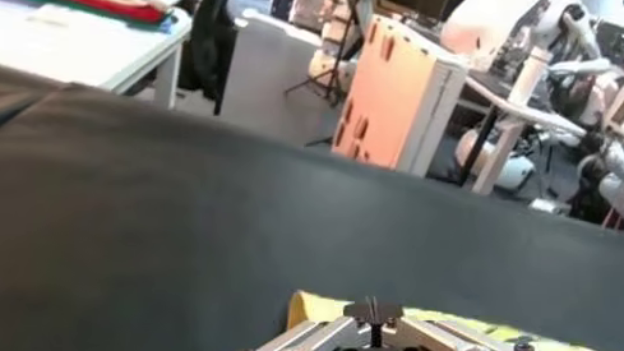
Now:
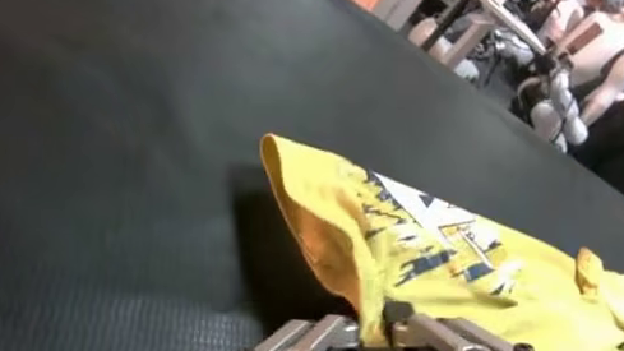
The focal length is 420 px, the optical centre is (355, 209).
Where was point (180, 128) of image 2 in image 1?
[198, 329]
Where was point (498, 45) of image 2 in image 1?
[541, 137]
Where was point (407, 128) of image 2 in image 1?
[424, 264]
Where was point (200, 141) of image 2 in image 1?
[215, 336]
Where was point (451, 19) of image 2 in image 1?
[488, 127]
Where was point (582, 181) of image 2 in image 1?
out of view
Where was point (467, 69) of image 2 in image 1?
[521, 164]
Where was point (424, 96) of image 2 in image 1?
[440, 227]
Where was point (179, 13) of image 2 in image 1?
[202, 228]
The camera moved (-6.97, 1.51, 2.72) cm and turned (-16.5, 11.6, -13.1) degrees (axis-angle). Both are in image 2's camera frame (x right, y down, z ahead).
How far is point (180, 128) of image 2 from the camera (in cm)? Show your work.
In image 1: (198, 329)
Lens distortion: small
Corrected for the turn = (198, 329) rotated by (16.5, -11.6, 13.1) degrees = (87, 160)
Shift in x = 87 - 180 = -93 px
Pixels from centre = 87 - 355 = -268 px
Depth = (focal length · move right - pixels from centre · move ahead) / shift = (420 · (-6.97) - (-268) · 2.72) / (-93) = (-2927.4 - (-728.96)) / (-93) = -2198.44 / (-93) = 23.6 cm
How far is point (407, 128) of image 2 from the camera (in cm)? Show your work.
In image 1: (424, 264)
Lens distortion: small
Corrected for the turn = (424, 264) rotated by (16.5, -11.6, 13.1) degrees = (338, 147)
Shift in x = 338 - 407 = -69 px
Pixels from centre = 338 - 355 = -17 px
Depth = (focal length · move right - pixels from centre · move ahead) / shift = (420 · (-6.97) - (-17) · 2.72) / (-69) = (-2927.4 - (-46.24)) / (-69) = -2881.16 / (-69) = 41.8 cm
